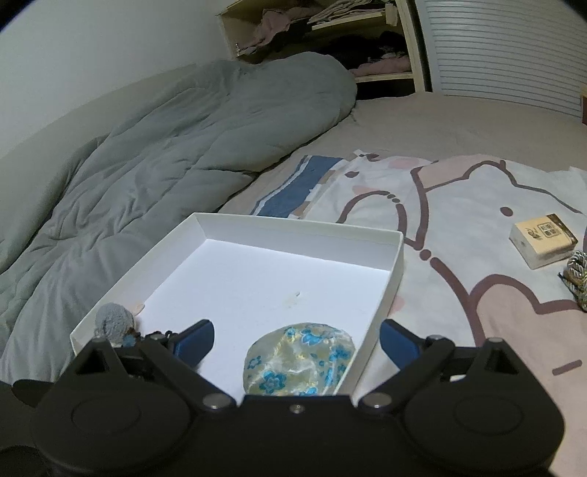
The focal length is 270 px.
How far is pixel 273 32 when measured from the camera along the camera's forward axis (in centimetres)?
85.2

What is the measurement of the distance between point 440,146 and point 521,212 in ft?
0.873

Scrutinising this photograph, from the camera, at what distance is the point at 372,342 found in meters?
0.200

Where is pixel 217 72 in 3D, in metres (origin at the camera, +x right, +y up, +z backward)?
(-0.288, 0.641, -0.770)

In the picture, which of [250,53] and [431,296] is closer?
[431,296]

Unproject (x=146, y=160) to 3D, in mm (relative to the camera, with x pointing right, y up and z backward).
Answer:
(-316, 194, -475)

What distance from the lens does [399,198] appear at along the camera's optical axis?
362 millimetres

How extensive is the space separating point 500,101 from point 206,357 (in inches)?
42.58

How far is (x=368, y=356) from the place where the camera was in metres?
0.196

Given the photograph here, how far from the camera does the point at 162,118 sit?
0.630 metres

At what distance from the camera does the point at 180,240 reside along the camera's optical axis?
15.04 inches

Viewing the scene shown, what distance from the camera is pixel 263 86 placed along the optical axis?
2.446 feet

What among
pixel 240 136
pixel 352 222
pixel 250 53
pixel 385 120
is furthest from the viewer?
pixel 250 53

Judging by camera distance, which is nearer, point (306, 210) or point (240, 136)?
point (306, 210)

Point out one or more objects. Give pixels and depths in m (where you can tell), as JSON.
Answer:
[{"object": "grey duvet", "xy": [165, 165], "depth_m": 0.447}, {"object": "box", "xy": [294, 224], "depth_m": 0.301}, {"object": "small tan carton", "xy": [543, 242]}, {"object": "floral pouch", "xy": [301, 360], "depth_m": 0.188}, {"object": "silver cord tassel", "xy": [578, 279]}]

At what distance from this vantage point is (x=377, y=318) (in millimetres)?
195

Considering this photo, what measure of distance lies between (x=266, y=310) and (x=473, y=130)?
0.613 meters

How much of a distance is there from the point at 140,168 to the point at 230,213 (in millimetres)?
206
